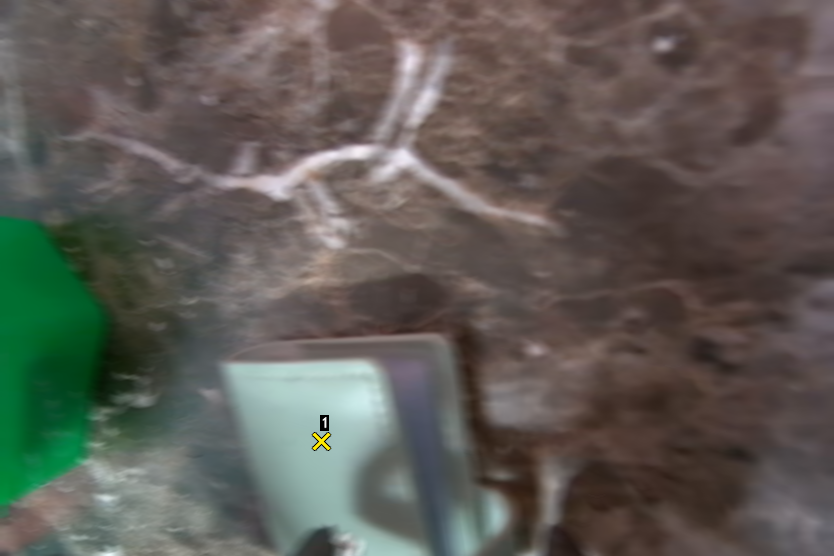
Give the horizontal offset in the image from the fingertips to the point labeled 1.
Probably 2.9cm left.
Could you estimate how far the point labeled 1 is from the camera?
It's roughly 10.4cm from the lens.
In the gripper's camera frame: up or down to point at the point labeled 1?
The gripper should go up.
